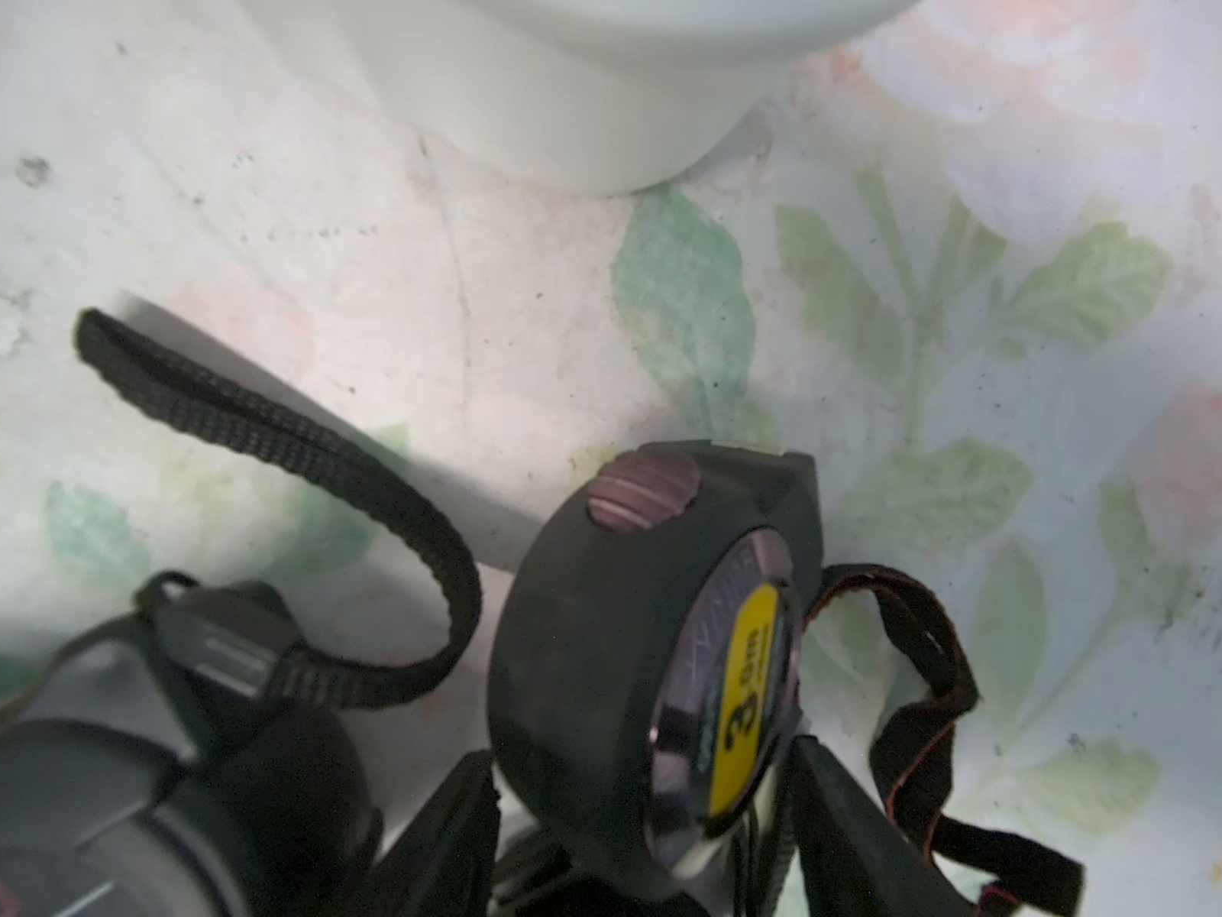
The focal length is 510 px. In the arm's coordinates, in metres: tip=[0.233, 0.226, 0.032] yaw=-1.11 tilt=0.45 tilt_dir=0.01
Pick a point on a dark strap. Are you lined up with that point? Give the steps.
Dark strap: pixel (169, 387)
Where the gripper would land: (635, 769)
Error right in the picture: about -0.078 m
Error up in the picture: about 0.064 m
Picture right, in the arm's axes = (cos(yaw), sin(yaw)) = (cos(-1.11), sin(-1.11)) = (0.445, -0.896)
Picture up, in the arm's axes = (-sin(yaw), cos(yaw)) = (0.896, 0.445)
Move = error right * picture right + error up * picture up = -0.078 * (0.445, -0.896) + 0.064 * (0.896, 0.445) = (0.023, 0.098) m
New position = tip + move = (0.233, 0.226) + (0.023, 0.098) = (0.256, 0.324) m
Distance to move = sqrt(0.023^2 + 0.098^2) = 0.101 m
Lined up (within 0.02 m)? 0.101 >= 0.02, so no
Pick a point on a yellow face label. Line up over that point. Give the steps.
Yellow face label: pixel (744, 704)
Where the gripper would land: (635, 769)
Error right in the picture: about 0.016 m
Error up in the picture: about 0.016 m
Picture right, in the arm's axes = (cos(yaw), sin(yaw)) = (cos(-1.11), sin(-1.11)) = (0.445, -0.896)
Picture up, in the arm's axes = (-sin(yaw), cos(yaw)) = (0.896, 0.445)
Move = error right * picture right + error up * picture up = 0.016 * (0.445, -0.896) + 0.016 * (0.896, 0.445) = (0.021, -0.007) m
New position = tip + move = (0.233, 0.226) + (0.021, -0.007) = (0.254, 0.219) m
Distance to move = sqrt(0.021^2 + (-0.007)^2) = 0.022 m
Already lined up (within 0.02 m)? 0.022 >= 0.02, so no
